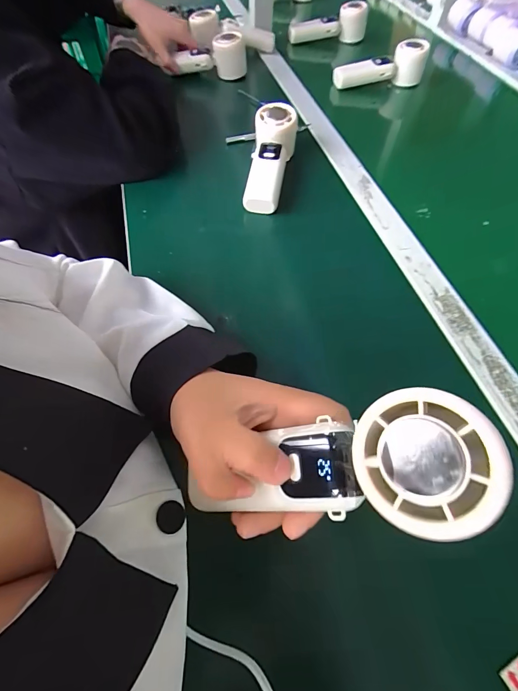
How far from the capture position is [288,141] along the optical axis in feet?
1.462

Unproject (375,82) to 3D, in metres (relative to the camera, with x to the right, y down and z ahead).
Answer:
(0.220, -0.495, 0.608)

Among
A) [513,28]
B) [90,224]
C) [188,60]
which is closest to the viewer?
[90,224]

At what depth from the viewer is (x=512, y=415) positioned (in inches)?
11.66

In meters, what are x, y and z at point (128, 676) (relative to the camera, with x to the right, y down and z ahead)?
(-0.061, 0.155, 0.162)

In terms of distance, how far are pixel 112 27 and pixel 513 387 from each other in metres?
0.936

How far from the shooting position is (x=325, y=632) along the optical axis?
0.260m

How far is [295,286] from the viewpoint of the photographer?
1.903 feet

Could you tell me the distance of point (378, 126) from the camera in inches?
28.22

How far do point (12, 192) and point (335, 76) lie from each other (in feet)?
1.932

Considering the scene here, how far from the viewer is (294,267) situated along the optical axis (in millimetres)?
555

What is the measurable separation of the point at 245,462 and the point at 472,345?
10.85 inches

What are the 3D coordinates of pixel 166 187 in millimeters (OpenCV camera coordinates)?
(-133, -228, 467)

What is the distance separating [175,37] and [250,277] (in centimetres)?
47.3

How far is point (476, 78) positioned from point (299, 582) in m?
1.005

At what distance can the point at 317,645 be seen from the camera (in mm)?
256

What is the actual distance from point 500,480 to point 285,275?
483 millimetres

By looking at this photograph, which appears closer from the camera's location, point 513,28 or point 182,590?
point 182,590

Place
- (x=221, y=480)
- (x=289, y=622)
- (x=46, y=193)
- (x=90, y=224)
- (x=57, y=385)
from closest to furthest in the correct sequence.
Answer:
(x=221, y=480)
(x=57, y=385)
(x=289, y=622)
(x=46, y=193)
(x=90, y=224)

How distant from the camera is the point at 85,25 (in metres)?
0.603

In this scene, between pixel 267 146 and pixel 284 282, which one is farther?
pixel 284 282

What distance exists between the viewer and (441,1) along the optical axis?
0.720 meters

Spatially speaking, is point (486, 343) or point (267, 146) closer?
point (486, 343)
